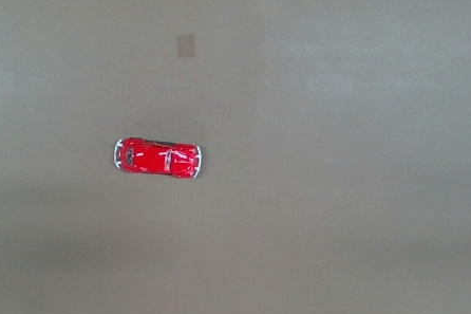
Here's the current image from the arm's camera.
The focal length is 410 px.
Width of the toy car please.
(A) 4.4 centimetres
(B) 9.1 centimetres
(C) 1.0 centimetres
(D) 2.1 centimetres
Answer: A
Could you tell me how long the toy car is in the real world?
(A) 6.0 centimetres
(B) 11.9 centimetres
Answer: B
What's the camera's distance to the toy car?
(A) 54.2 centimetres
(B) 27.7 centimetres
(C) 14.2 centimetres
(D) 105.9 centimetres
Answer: A
